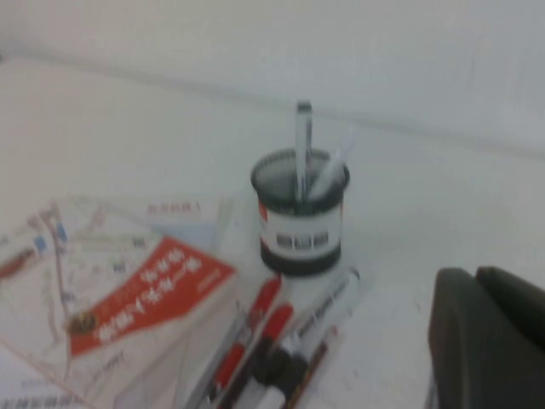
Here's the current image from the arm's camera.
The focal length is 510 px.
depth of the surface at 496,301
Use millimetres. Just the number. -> 95
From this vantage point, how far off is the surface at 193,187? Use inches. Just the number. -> 24.9
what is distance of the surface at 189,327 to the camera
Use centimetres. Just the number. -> 45.2
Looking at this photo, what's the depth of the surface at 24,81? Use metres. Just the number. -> 0.933
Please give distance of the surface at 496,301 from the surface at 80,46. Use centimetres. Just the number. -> 98.5
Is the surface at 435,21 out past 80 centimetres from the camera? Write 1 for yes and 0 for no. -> 0
